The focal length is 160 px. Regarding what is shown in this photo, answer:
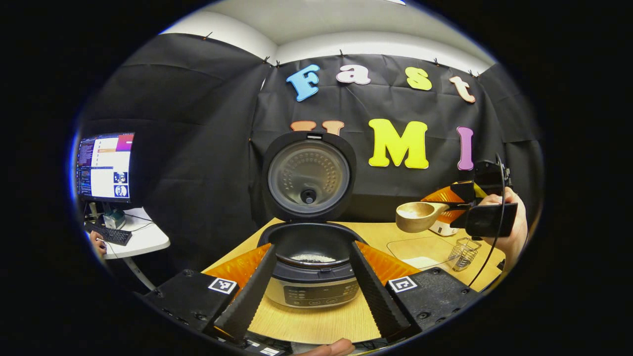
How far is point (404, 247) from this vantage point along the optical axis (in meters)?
0.463

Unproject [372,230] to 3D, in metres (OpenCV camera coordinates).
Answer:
(0.271, 0.278, 0.672)

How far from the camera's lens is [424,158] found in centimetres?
66.7

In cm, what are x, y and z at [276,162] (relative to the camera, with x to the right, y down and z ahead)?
(-8.4, -4.1, 33.0)

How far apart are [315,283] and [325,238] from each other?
0.601 feet

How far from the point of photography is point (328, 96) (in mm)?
825

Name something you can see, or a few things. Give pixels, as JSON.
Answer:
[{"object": "wooden spoon", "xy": [420, 216]}, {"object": "little white rice", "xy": [312, 257]}, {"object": "wooden table", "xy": [317, 324]}]

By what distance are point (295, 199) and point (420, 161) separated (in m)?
0.680

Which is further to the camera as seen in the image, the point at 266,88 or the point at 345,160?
the point at 266,88

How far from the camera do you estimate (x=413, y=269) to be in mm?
76

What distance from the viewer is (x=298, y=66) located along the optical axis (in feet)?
2.864

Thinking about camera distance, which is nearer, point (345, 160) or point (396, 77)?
point (345, 160)

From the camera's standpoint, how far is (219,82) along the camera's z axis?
2.095ft

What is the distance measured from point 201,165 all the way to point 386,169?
974mm

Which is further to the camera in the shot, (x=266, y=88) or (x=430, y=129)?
(x=266, y=88)

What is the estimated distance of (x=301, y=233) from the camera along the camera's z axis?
1.123 ft

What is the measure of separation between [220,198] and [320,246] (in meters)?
0.696

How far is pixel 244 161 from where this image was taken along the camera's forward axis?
888mm
